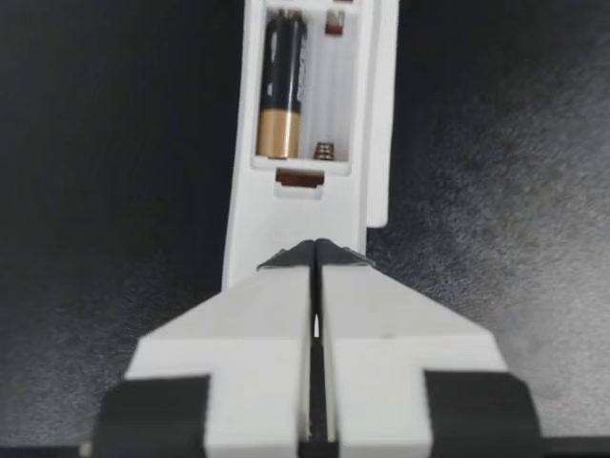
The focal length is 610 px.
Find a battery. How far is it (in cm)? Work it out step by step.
Pixel: (282, 88)
Opposite edges: (262, 82), (303, 85)
Size in pixels = √((303 − 262)² + (85 − 82)²) = 41 px
True size ≈ 1.4 cm
Depth = focal length × true size / size in pixels = 610 × 1.4 / 41 = 20.8 cm
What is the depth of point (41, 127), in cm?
22.4
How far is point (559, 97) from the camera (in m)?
0.226
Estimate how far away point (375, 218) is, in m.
0.223
